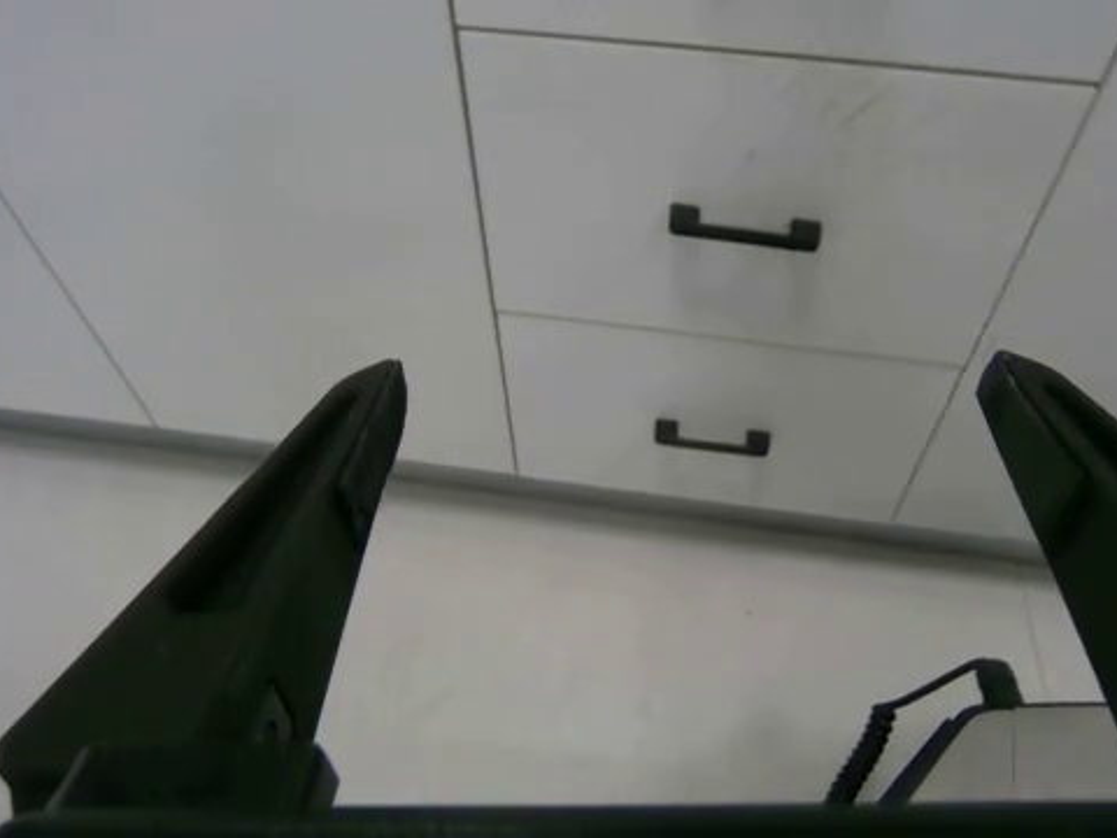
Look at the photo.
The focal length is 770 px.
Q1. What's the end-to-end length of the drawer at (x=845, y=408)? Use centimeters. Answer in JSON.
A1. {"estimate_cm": 36.4}

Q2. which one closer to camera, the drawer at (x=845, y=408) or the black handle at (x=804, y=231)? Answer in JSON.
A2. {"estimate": "black handle"}

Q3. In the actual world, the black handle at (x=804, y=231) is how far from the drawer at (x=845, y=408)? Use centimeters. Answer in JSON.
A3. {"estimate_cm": 18.2}

